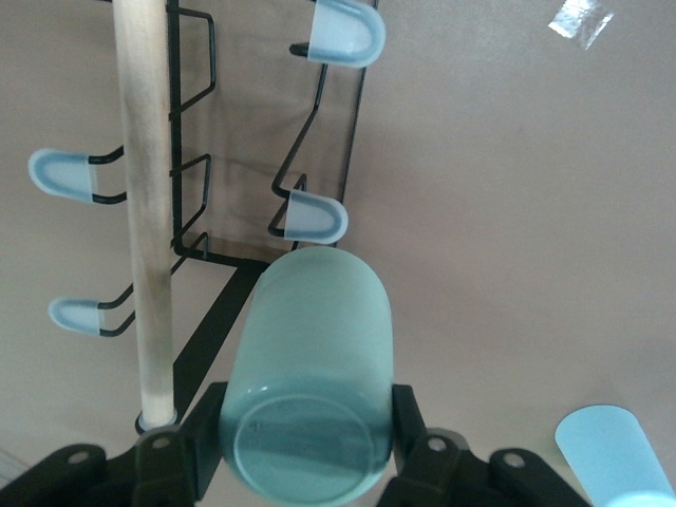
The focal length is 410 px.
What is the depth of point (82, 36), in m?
0.28
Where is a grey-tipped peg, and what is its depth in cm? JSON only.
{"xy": [314, 218], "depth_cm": 16.1}
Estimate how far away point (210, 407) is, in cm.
13.5
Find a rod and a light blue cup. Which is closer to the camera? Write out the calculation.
Rod: pixel (144, 211), depth ≈ 13.5 cm
Light blue cup: pixel (607, 449), depth ≈ 35.2 cm
Compare the depths: 13.5 < 35.2
Answer: rod
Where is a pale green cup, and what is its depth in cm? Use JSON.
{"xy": [317, 349], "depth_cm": 13.0}
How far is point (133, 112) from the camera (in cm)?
12.0
